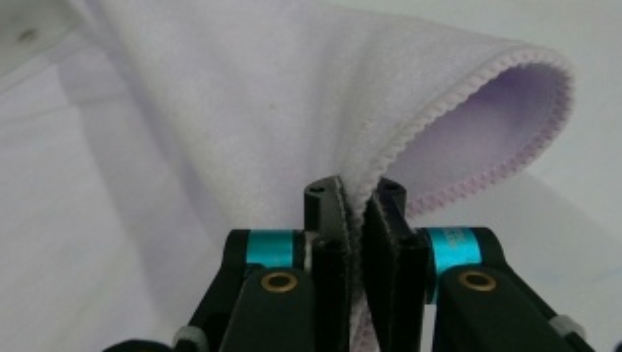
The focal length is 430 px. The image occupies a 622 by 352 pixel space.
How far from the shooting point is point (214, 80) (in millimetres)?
211

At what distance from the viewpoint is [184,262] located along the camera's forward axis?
0.201 metres

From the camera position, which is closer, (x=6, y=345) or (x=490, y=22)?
(x=6, y=345)

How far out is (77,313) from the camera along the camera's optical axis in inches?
7.79

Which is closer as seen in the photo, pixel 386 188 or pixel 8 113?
pixel 386 188

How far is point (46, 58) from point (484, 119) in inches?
13.07

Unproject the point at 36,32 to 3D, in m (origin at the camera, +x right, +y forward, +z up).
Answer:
(-0.234, 0.367, 0.122)

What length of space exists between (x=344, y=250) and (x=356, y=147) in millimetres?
50

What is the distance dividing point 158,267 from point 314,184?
0.121m

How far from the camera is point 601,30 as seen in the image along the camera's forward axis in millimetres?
229

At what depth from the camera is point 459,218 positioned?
184mm

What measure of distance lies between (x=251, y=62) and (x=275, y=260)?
0.490 ft

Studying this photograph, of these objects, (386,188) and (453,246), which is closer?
(453,246)

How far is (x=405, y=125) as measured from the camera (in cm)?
10.5

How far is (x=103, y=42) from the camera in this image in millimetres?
332

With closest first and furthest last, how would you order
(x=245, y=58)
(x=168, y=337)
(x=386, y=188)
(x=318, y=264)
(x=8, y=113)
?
1. (x=318, y=264)
2. (x=386, y=188)
3. (x=168, y=337)
4. (x=245, y=58)
5. (x=8, y=113)

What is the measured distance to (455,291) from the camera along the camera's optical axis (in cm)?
6.7

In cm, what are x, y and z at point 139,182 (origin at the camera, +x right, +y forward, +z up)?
(-9.6, 23.7, -0.4)

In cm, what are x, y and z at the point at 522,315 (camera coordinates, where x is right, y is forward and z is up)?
(3.0, 6.1, -2.0)

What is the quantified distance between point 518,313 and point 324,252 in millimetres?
33

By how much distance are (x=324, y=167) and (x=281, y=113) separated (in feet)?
0.142

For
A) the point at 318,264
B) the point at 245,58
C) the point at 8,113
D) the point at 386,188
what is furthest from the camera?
the point at 8,113

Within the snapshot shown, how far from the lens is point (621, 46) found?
220mm
